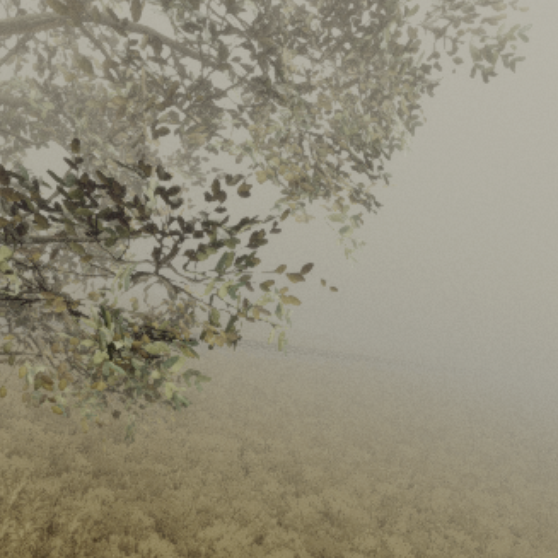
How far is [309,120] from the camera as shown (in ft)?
24.9

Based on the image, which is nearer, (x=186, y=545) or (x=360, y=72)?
(x=360, y=72)

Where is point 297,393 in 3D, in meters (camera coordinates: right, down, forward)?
(0.90, 5.24, 23.94)

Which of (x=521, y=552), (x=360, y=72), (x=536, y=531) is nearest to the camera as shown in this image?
(x=360, y=72)

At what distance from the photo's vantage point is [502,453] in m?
22.9

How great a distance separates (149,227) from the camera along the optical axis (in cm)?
583

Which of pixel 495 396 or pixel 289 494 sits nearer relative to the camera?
pixel 289 494

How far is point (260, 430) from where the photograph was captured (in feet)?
55.9

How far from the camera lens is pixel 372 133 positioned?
822 cm

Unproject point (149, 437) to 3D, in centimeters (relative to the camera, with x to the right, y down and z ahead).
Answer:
(-354, 446, 1483)

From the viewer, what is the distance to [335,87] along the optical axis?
8.12m

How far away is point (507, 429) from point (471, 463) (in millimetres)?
10677

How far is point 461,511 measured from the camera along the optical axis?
13.7m

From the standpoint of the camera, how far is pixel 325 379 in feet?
99.5

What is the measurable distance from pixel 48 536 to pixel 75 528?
55 centimetres

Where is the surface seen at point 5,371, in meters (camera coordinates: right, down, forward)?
(-8.51, 3.03, 17.45)

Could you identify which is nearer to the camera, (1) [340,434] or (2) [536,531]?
(2) [536,531]

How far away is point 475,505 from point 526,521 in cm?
145

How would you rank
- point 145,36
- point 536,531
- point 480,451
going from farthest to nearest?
point 480,451, point 536,531, point 145,36

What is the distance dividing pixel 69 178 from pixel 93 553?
613 centimetres

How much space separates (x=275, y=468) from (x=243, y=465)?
35.3 inches

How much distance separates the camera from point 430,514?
12916mm
